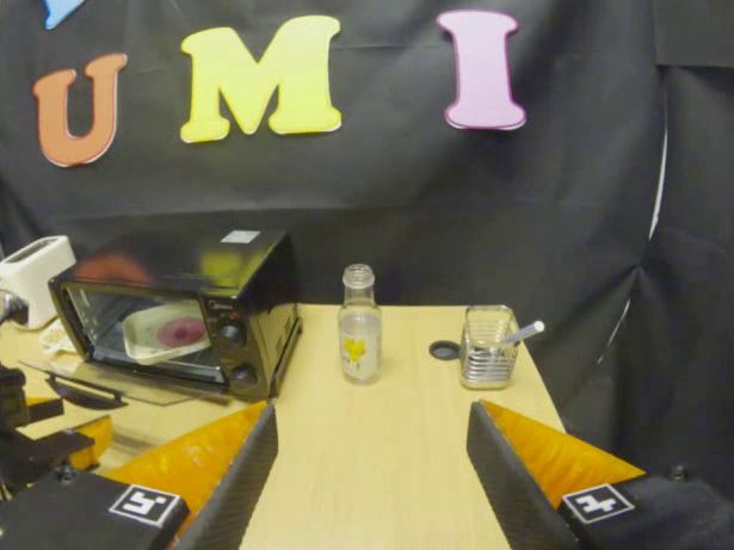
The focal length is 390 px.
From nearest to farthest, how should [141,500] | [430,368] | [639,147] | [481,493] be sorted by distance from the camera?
[141,500]
[481,493]
[430,368]
[639,147]

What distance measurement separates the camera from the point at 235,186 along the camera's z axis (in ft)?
2.559

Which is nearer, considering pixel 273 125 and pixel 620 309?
pixel 273 125

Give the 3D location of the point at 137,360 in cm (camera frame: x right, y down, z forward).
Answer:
(-34.4, 14.9, 48.9)

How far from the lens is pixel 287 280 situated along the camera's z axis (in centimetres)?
61.2

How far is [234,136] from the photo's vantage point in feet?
2.408

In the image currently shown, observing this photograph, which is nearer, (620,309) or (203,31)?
(203,31)

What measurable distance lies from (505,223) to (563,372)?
55.3cm

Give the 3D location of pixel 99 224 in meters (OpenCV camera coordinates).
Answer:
(-0.698, -0.143, 0.813)

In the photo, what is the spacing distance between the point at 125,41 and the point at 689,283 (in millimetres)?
1474

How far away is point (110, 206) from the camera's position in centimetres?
79.5

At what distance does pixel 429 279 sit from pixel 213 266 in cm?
50.6

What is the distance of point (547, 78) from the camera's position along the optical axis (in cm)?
64.7

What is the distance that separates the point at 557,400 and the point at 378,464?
86.1 centimetres

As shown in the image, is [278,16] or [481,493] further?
[278,16]

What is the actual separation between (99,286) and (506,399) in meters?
0.606

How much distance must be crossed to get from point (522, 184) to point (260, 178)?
561mm

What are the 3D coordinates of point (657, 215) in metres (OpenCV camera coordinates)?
(0.718, -0.160, 0.735)

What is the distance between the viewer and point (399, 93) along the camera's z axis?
690 mm

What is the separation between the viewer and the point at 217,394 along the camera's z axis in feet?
1.631

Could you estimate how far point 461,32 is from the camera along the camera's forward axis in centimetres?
62.1

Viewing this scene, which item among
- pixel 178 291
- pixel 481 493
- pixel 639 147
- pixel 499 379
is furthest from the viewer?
pixel 639 147

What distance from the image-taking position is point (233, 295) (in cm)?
42.1
